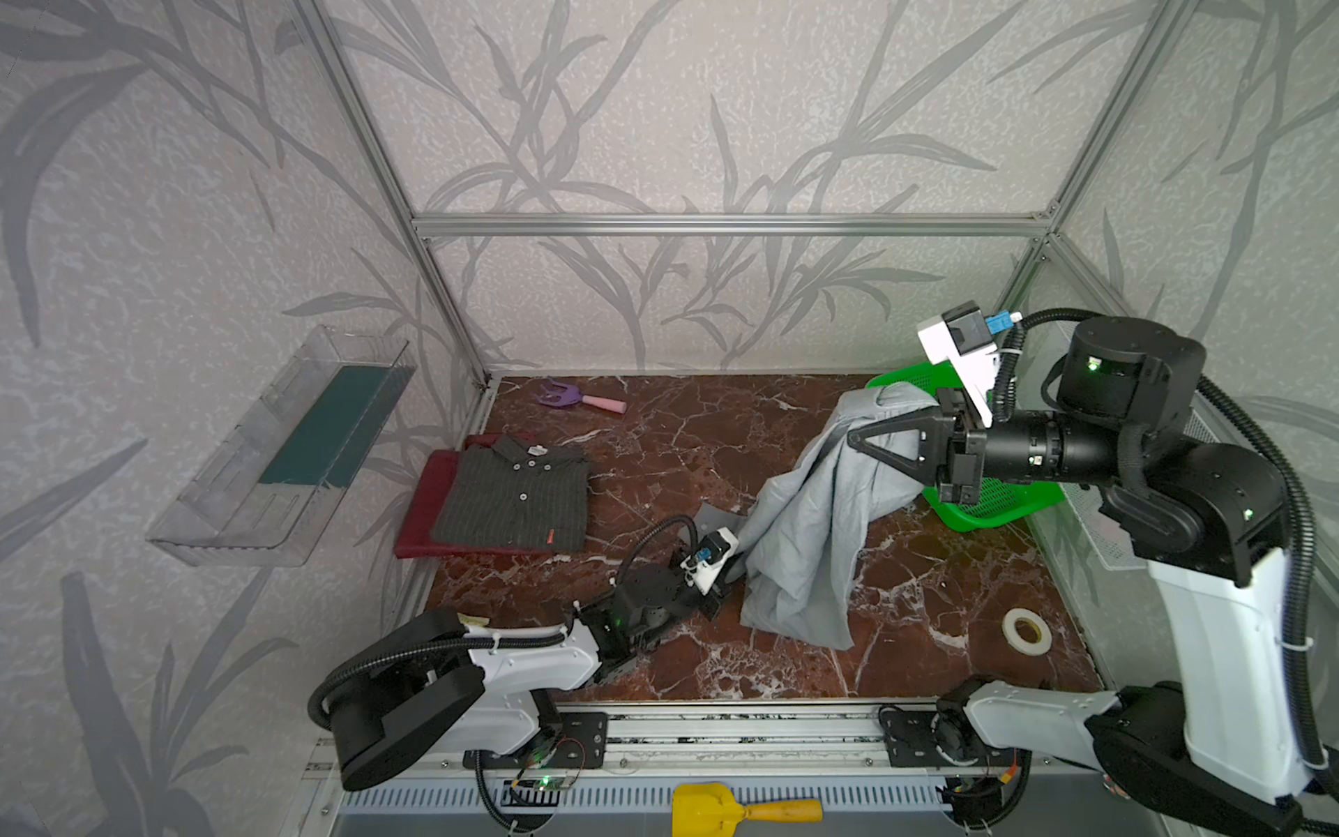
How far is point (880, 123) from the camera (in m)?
0.860
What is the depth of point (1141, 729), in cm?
43.8
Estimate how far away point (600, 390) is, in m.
1.222
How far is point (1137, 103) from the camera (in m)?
0.797
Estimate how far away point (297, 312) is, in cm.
72.8
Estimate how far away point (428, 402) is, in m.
1.075
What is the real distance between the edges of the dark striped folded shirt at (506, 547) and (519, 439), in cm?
22.8
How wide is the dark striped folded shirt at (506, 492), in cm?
23.6
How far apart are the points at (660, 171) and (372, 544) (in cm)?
83.0
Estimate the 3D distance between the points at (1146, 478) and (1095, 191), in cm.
79.9
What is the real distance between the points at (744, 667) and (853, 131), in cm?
90.9
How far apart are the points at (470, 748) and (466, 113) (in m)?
0.984
